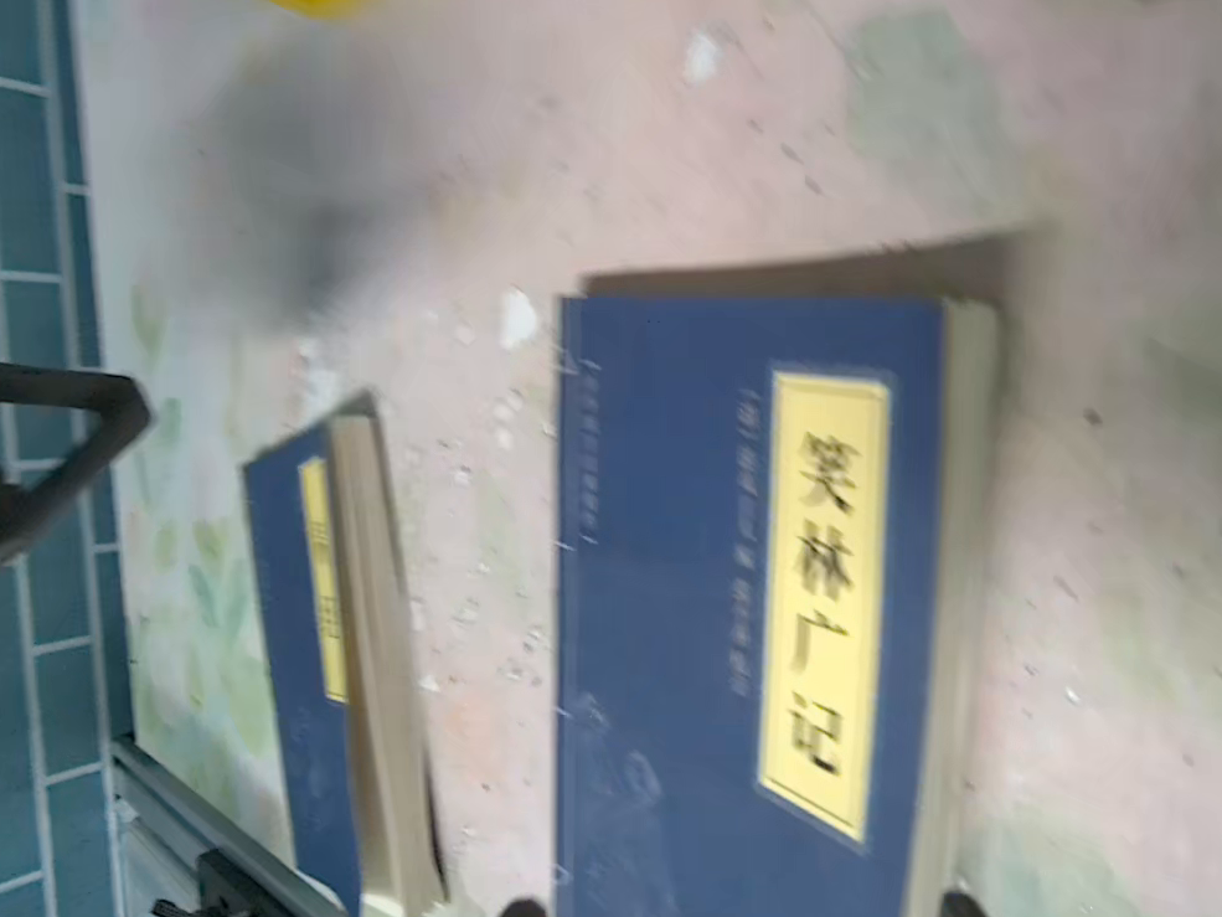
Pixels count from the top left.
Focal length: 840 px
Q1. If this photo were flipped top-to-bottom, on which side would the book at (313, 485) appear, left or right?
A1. left

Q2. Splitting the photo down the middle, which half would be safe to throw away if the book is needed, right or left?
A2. right

